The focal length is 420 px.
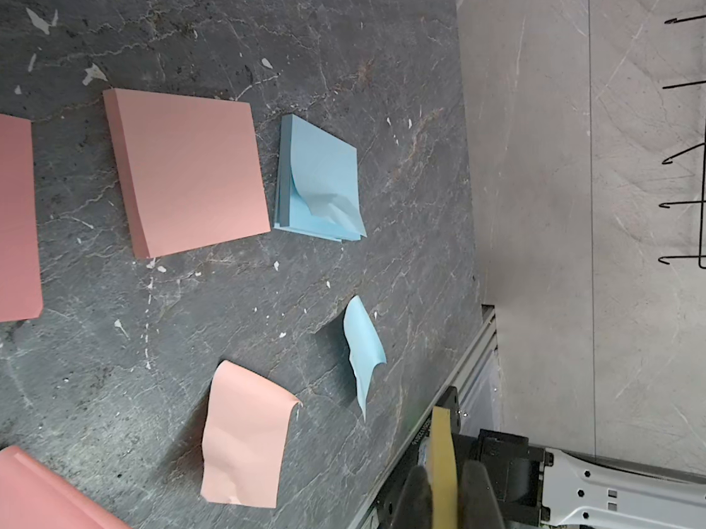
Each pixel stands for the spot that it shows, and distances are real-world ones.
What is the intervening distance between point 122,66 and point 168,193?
0.059m

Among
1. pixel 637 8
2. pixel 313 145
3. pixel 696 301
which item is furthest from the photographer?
pixel 696 301

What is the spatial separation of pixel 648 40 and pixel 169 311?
62.7cm

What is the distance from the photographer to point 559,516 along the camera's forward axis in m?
0.370

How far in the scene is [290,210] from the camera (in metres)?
0.308

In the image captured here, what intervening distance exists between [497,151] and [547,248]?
17.4cm

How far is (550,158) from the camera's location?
2.015 feet

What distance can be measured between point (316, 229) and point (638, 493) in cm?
36.3

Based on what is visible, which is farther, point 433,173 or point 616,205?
point 616,205

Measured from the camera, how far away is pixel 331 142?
347 mm

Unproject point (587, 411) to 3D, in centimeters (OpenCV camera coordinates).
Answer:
(42.0, 24.8, 69.3)

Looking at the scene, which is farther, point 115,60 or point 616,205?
point 616,205

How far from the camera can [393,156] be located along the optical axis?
44.5cm

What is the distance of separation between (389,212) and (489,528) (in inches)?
14.95

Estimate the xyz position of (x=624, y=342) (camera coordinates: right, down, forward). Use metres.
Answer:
(0.444, 0.121, 0.620)

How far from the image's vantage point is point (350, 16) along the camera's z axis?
37.9 cm

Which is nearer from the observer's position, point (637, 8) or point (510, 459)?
point (510, 459)

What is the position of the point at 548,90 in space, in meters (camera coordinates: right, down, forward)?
(0.296, -0.248, 0.590)

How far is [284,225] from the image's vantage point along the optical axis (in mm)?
309

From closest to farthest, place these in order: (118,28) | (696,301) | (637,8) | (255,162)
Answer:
(118,28) → (255,162) → (637,8) → (696,301)

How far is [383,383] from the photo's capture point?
0.439m

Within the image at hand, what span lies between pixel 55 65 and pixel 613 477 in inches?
18.96

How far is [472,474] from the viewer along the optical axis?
8.9cm
